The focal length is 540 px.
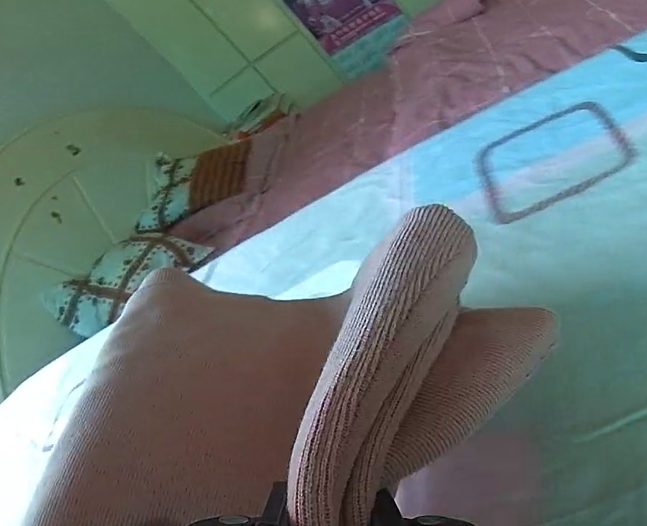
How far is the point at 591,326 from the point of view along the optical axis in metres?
0.234

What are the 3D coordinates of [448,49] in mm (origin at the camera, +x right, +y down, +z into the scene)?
(322, -579, 1349)

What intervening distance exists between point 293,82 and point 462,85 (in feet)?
4.711

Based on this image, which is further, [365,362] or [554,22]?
[554,22]

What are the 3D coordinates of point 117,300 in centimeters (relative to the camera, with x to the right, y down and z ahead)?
(-51.8, 8.0, 130.3)

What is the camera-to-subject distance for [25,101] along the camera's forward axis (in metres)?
1.609

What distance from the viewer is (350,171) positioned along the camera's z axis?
1301 millimetres

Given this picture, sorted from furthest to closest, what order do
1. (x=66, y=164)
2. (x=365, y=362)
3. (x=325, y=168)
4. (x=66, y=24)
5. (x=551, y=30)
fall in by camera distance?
(x=66, y=24), (x=66, y=164), (x=325, y=168), (x=551, y=30), (x=365, y=362)

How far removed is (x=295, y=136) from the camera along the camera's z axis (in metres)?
1.818

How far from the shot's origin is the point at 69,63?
185.8 cm

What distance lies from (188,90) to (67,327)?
57.65 inches

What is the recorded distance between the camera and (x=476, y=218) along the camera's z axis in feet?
1.155

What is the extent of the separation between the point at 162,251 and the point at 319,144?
562 millimetres

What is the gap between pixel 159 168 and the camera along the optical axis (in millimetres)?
1933

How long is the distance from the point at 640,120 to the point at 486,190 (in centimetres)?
12.3

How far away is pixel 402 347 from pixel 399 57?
1577 mm

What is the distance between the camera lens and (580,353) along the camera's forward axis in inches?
8.98

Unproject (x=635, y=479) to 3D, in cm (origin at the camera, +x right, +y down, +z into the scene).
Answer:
(11.9, 7.7, 16.9)

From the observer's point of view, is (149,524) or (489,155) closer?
(149,524)

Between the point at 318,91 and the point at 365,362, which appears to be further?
the point at 318,91

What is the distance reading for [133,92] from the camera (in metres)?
2.101

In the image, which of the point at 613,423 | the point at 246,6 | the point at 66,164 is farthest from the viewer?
the point at 246,6

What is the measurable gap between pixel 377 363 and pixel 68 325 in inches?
55.36
